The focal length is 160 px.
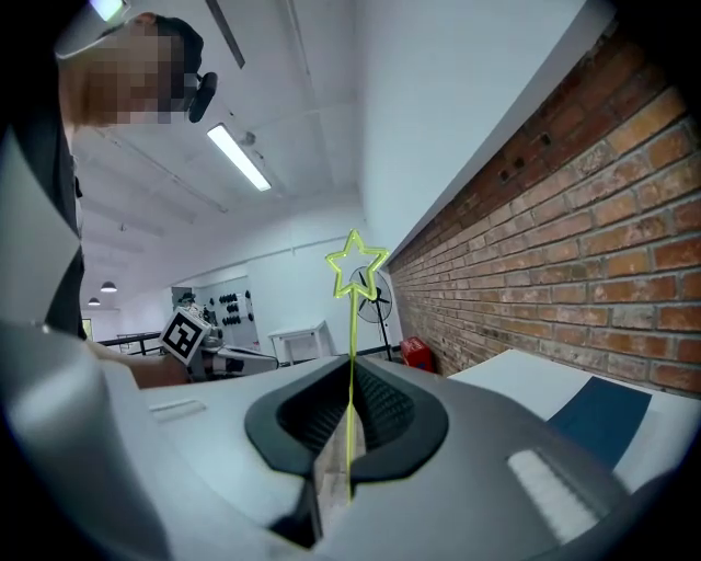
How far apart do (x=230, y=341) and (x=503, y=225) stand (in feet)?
22.21

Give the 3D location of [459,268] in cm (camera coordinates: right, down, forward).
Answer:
(56.9, -4.9, 79.5)

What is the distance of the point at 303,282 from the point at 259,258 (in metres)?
1.05

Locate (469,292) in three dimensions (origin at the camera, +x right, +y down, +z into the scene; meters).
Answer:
(0.591, 0.071, 0.738)

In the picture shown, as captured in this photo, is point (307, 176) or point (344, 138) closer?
point (344, 138)

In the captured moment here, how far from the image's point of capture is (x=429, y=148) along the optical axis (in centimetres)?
55.6

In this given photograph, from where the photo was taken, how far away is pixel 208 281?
14.993ft

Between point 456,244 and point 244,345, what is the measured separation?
6160mm

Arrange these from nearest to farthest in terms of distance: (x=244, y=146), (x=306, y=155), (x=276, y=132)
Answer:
(x=244, y=146) → (x=276, y=132) → (x=306, y=155)

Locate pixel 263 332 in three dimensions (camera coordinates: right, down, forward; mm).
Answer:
(-1681, 1024, 2799)

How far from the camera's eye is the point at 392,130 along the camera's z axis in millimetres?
824

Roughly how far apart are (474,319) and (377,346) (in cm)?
224.0

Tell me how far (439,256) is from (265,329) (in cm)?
304.6

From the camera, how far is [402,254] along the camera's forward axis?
1.76 meters

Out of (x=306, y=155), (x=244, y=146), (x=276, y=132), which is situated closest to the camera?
(x=244, y=146)

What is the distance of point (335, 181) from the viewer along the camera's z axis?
2764 mm

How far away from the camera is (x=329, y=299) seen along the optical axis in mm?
2810

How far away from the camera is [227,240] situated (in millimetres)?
2989

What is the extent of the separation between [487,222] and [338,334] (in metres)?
2.65

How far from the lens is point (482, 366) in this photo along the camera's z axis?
18.07 inches

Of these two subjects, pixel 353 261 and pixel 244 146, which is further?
pixel 353 261

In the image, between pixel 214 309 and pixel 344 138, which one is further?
pixel 214 309

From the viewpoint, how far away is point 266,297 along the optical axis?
285.6 cm
